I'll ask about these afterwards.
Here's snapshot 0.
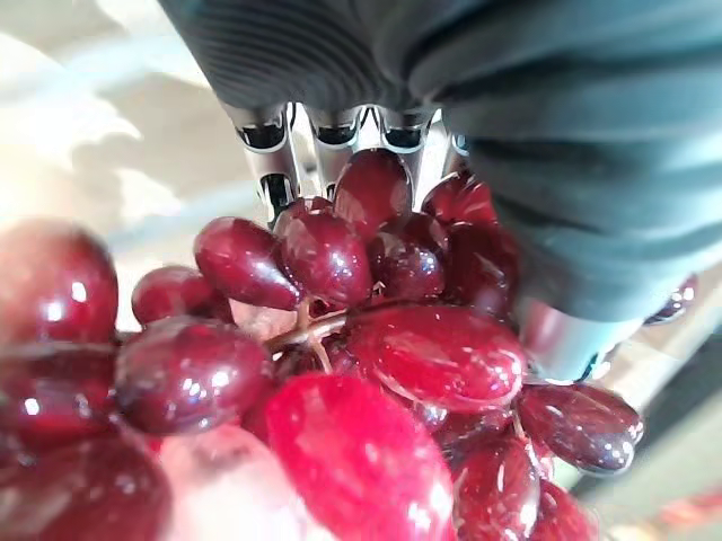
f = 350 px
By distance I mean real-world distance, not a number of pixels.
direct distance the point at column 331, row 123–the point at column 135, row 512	4 inches
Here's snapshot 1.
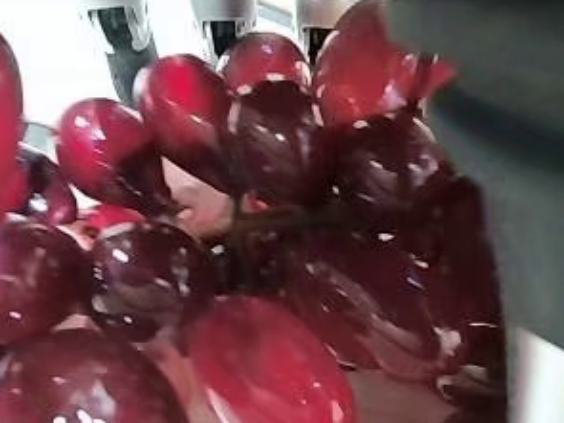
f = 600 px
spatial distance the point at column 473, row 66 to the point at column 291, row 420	2 inches
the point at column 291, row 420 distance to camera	3 inches
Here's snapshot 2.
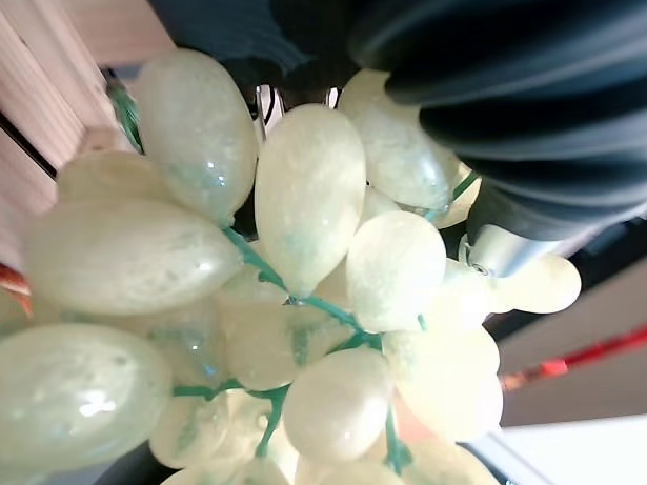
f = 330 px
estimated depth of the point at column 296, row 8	2 inches
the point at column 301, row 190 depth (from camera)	3 inches
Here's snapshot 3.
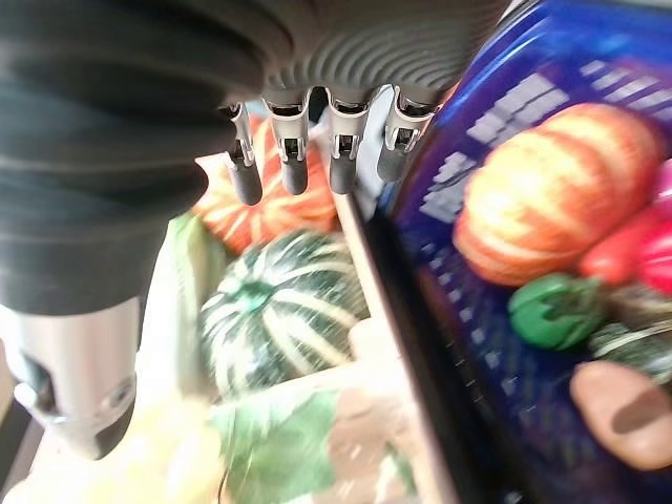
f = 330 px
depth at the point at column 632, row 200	12 inches
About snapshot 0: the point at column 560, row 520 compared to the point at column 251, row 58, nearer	The point at column 251, row 58
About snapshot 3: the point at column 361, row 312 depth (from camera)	13 inches
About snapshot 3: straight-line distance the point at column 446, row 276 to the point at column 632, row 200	7 inches
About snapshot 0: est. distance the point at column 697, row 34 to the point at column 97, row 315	4 inches
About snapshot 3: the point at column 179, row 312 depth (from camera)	15 inches
